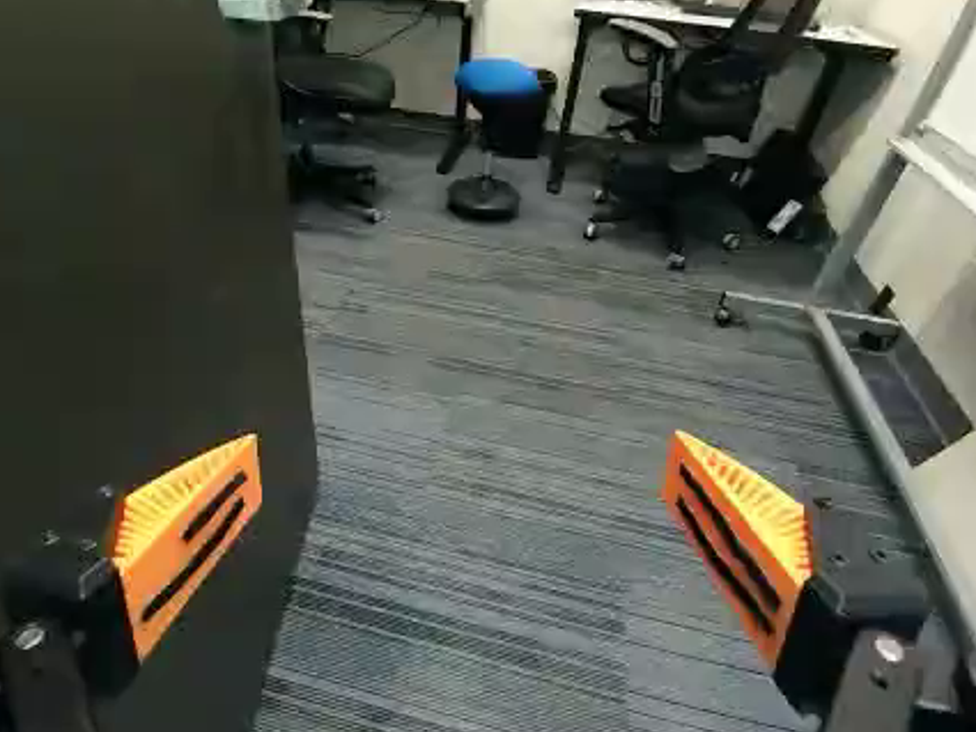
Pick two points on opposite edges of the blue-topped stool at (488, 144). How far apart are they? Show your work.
True size ≈ 61.2 cm
Edge pixels: (470, 216), (511, 61)
Apparent size = √((511 - 470)² + (216 - 61)²) = 160 px
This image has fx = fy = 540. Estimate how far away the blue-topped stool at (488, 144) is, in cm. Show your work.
Distance from the camera = focal length · true size / apparent size = 540 · 61.2 / 160 = 206.6 cm
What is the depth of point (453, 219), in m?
2.352
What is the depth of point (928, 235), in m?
1.720
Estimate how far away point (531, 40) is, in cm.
284.8
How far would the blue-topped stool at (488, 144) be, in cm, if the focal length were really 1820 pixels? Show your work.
Distance from the camera = focal length · true size / apparent size = 1820 · 61.2 / 160 = 696.1 cm
